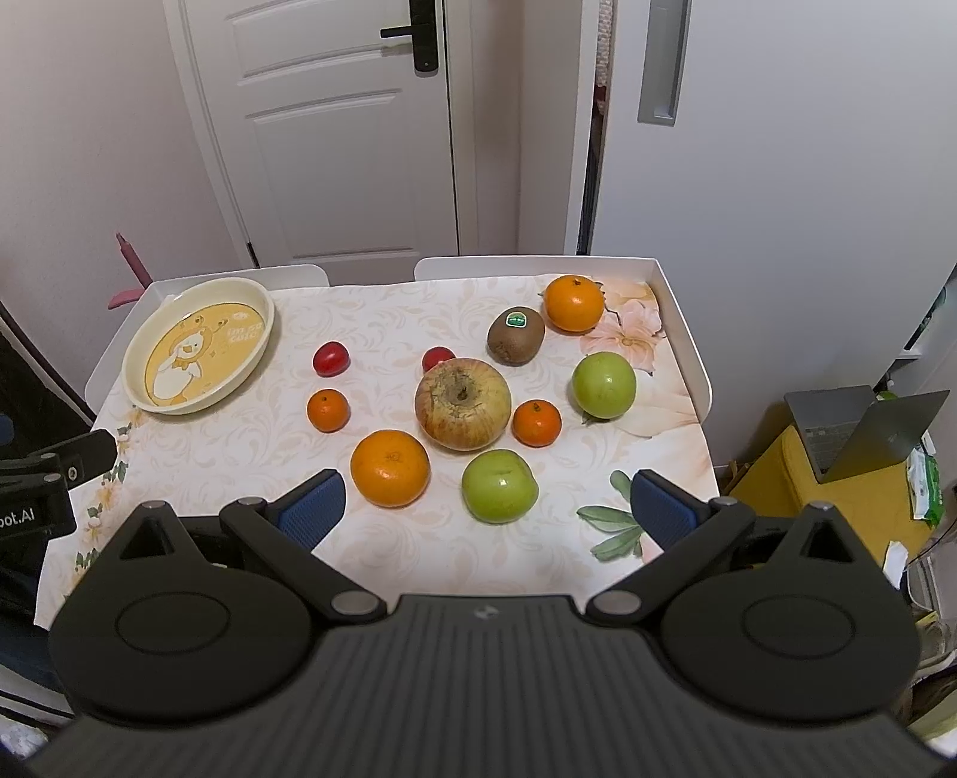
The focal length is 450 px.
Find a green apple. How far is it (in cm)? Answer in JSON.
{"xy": [500, 487], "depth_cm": 29.2}
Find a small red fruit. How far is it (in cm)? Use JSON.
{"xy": [330, 360], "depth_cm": 40.3}
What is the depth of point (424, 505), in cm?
32.8
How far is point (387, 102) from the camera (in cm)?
108.4
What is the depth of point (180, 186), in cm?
104.7
